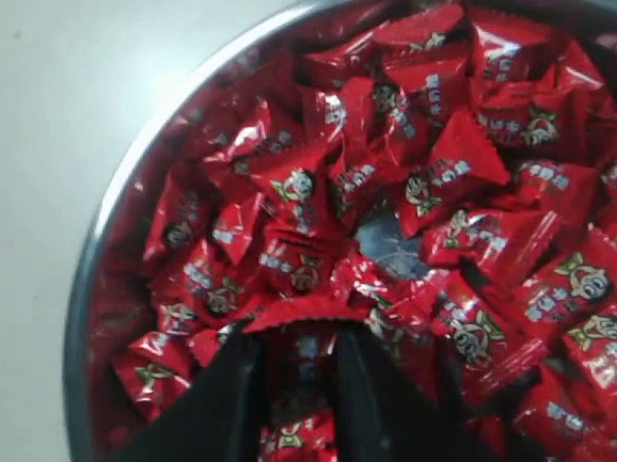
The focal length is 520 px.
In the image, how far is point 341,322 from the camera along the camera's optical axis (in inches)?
4.31

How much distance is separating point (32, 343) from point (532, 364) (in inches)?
8.52

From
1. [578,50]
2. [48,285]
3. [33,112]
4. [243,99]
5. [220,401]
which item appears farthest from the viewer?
[33,112]

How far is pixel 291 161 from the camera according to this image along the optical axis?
0.623ft

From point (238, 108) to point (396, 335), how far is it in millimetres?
99

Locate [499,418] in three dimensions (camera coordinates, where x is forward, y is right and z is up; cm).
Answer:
(16.5, 5.9, -5.8)

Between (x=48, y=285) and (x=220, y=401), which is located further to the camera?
(x=48, y=285)

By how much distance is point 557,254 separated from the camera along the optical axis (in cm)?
16.2

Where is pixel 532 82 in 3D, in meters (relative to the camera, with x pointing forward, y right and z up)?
(0.165, 0.070, 0.046)

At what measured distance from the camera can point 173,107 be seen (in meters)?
0.20

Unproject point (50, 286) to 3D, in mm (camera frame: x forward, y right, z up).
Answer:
(254, -124, -27)

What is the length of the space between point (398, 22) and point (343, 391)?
13.3cm

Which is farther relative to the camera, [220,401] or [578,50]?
[578,50]

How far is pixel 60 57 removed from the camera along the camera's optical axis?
29.1 cm

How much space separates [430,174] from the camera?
0.18m

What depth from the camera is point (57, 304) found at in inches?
9.85

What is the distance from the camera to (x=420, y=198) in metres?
0.18

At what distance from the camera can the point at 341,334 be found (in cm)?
10.8

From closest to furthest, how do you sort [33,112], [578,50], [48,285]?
[578,50]
[48,285]
[33,112]

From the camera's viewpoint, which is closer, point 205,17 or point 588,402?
point 588,402

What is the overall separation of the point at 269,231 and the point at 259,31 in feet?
0.25

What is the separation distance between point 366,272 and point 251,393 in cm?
9.4

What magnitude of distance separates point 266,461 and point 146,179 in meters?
0.11
